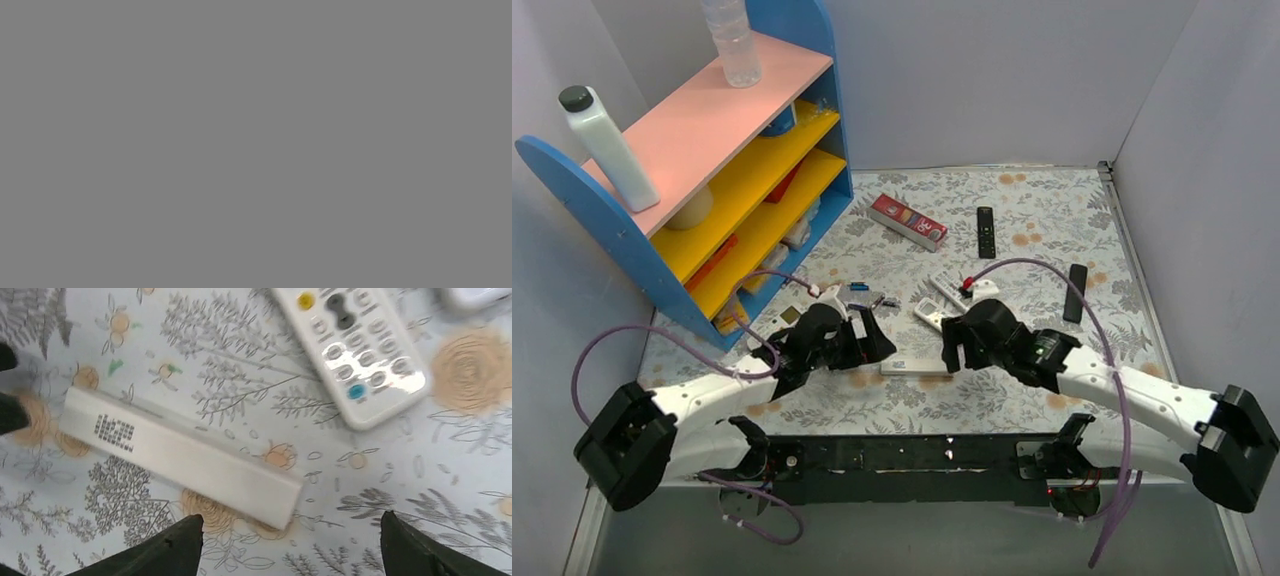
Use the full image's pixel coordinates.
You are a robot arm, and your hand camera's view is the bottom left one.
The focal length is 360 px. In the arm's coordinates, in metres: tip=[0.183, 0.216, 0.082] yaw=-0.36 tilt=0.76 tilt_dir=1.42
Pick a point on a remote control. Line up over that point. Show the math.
Remote control: pixel (354, 345)
Spot straight below the gripper: (315, 494)
Gap right in the image ≈ 0.022 m
Gap up in the image ≈ 0.081 m
Image right, in the arm's axes = (cos(yaw), sin(yaw)) = (cos(-0.36), sin(-0.36)) = (0.936, -0.352)
Image up, in the arm's axes = (-sin(yaw), cos(yaw)) = (0.352, 0.936)
Move = gap right × image right + gap up × image up = 0.022 × (0.936, -0.352) + 0.081 × (0.352, 0.936) = (0.049, 0.068) m
Target = tip + move = (0.183, 0.216) + (0.049, 0.068) = (0.232, 0.284) m
Length of the move = √(0.049² + 0.068²) = 0.084 m
Lined up already (within 0.02 m)? 0.084 ≥ 0.02, so no
